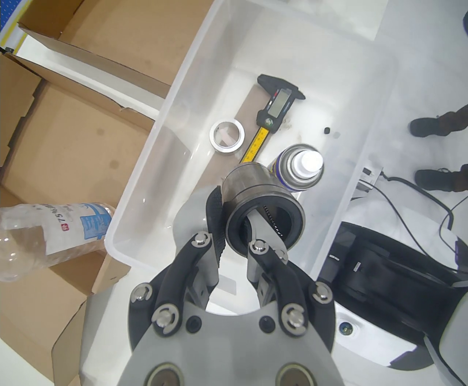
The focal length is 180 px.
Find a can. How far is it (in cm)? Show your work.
Pixel: (298, 168)
Edge pixels: (283, 150), (316, 183)
Apparent size = √((316 - 283)² + (183 - 150)²) = 47 px
True size ≈ 4.2 cm
Distance = focal length × true size / apparent size = 180 × 4.2 / 47 = 16.1 cm
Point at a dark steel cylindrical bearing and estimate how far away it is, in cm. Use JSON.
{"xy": [249, 188], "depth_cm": 12.2}
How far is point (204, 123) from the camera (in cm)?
25.6
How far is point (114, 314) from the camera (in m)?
0.261
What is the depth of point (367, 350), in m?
0.596
